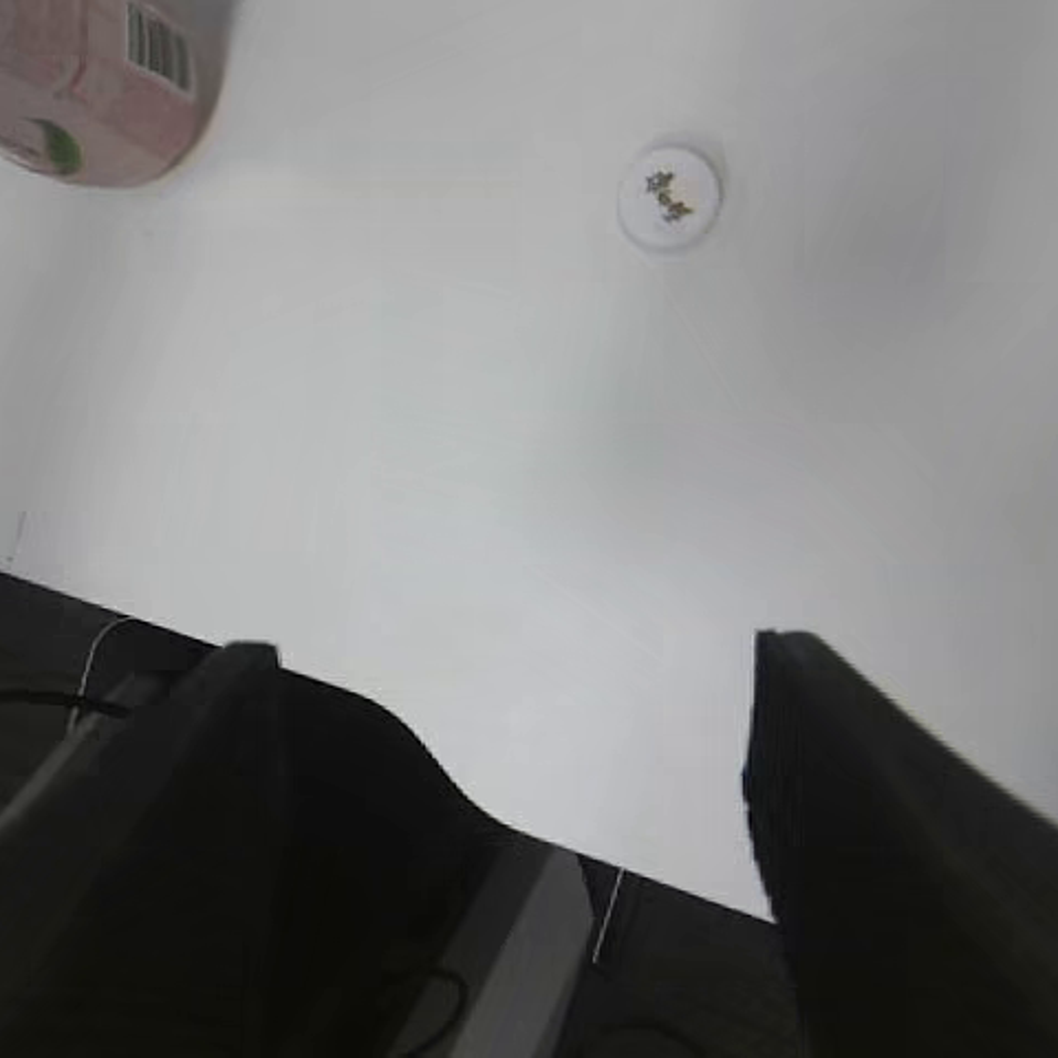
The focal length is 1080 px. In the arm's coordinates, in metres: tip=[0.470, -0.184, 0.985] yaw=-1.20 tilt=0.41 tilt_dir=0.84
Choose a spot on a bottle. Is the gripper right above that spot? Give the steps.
Bottle: pixel (93, 93)
Going straight down, the gripper lands at: (637, 533)
Error right in the picture ≈ -0.140 m
Error up in the picture ≈ 0.120 m
Picture right, in the arm's axes = (cos(yaw), sin(yaw)) = (cos(-1.20), sin(-1.20)) = (0.362, -0.932)
Picture up, in the arm's axes = (-sin(yaw), cos(yaw)) = (0.932, 0.362)
Move = error right * picture right + error up * picture up = -0.140 * (0.362, -0.932) + 0.120 * (0.932, 0.362) = (0.061, 0.174) m
New position = tip + move = (0.470, -0.184) + (0.061, 0.174) = (0.531, -0.010) m
Length of the move = sqrt(0.061^2 + 0.174^2) = 0.184 m
Lined up (within 0.02 m)? 0.184 >= 0.02, so no
